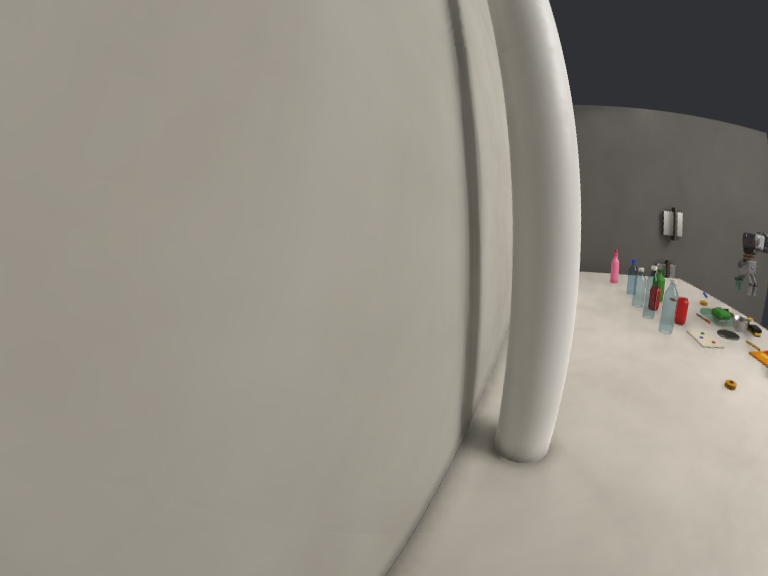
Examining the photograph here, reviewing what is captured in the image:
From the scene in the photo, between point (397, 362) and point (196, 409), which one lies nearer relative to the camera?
point (196, 409)

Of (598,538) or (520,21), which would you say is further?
(520,21)

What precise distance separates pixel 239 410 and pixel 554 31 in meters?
0.586

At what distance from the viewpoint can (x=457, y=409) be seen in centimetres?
48.6

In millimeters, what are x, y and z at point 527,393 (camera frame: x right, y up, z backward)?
(228, -168, -442)

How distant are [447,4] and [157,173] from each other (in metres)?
0.556

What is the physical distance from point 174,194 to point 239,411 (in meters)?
0.093

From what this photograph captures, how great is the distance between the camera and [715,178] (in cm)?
148.4

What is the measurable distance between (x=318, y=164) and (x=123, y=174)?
0.337 feet

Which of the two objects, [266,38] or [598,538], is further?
[598,538]

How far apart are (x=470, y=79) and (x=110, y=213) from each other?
605mm

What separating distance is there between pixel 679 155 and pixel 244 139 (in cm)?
318.1

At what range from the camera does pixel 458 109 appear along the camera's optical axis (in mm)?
400

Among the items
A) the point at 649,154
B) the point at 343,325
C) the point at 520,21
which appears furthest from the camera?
the point at 649,154

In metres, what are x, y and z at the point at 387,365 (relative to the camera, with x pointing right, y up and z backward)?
(0.003, -0.062, -0.244)

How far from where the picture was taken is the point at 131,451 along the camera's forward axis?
74 mm

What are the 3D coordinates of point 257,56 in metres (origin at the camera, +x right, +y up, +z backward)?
(-0.058, 0.107, -0.108)

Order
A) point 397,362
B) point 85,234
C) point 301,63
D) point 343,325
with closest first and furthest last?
point 85,234, point 301,63, point 343,325, point 397,362

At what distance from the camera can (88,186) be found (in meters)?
0.061

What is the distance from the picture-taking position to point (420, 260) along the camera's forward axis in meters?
0.291

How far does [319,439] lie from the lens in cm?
17.1

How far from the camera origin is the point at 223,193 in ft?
0.356

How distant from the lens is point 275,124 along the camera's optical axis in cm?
12.7
